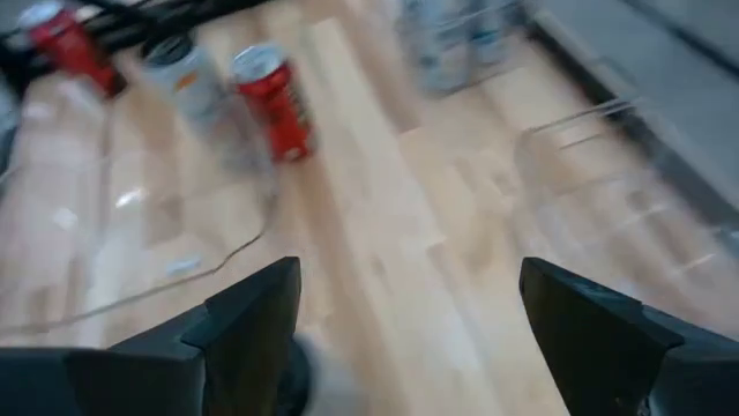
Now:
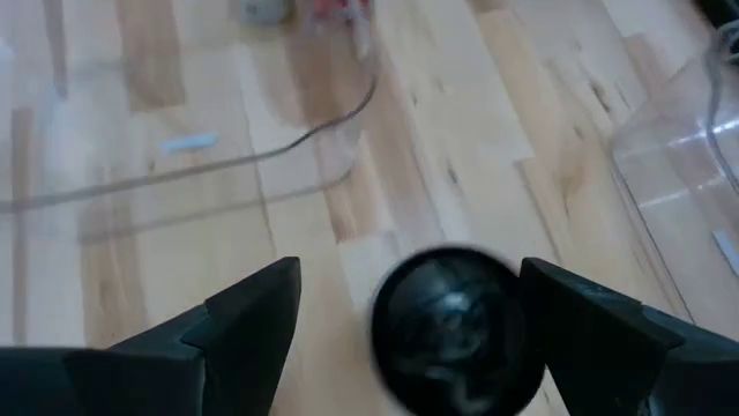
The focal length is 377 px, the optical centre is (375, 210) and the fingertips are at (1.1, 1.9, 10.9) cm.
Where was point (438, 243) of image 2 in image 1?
[368, 324]
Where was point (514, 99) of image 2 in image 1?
[428, 197]
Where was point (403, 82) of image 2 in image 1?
[338, 196]
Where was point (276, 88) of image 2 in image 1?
[245, 217]
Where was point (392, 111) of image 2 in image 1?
[329, 220]
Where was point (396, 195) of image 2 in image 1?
[334, 288]
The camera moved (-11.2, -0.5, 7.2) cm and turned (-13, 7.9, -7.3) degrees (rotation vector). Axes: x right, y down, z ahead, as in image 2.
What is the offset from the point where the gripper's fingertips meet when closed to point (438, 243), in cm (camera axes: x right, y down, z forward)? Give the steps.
In image 1: (368, 324)
Lens distortion: small
Corrected for the turn = (368, 324) rotated by (13, -7.9, 7.3) degrees = (308, 231)
Parallax in x = 308 - 438 = -130 px
Pixels from centre = 308 - 375 = -67 px
Depth = (focal length * move right - pixels from centre * move ahead) / parallax = (377 * (-11.2) - (-67) * 7.2) / (-130) = (-4222.4 - (-482.4)) / (-130) = -3740 / (-130) = 28.8 cm
Right of the camera = (x - centre x) * depth / focal length = (438 - 375) * 28.8 / 377 = 4.8 cm
Down from the camera = (y - centre y) * depth / focal length = (243 - 210) * 28.8 / 377 = 2.5 cm
From the fingertips = (right, down, depth) - fingertips = (4.8, 2.5, 28.8) - (1.1, 1.9, 10.9) = (3.7, 0.6, 17.9) cm
If I closed now, would that point be between the fingertips? no
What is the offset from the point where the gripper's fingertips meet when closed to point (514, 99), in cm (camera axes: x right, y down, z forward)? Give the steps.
In image 1: (428, 197)
Lens distortion: small
Corrected for the turn = (428, 197) rotated by (13, -7.9, 7.3) degrees = (383, 114)
Parallax in x = 383 - 514 = -131 px
Pixels from centre = 383 - 375 = 8 px
Depth = (focal length * move right - pixels from centre * move ahead) / parallax = (377 * (-11.2) - 8 * 7.2) / (-131) = (-4222.4 - 57.6) / (-131) = -4280 / (-131) = 32.7 cm
Right of the camera = (x - centre x) * depth / focal length = (514 - 375) * 32.7 / 377 = 12.1 cm
Down from the camera = (y - centre y) * depth / focal length = (99 - 210) * 32.7 / 377 = -9.6 cm
From the fingertips = (right, down, depth) - fingertips = (12.1, -9.6, 32.7) - (1.1, 1.9, 10.9) = (11.0, -11.5, 21.8) cm
If I closed now, would that point be between the fingertips? no
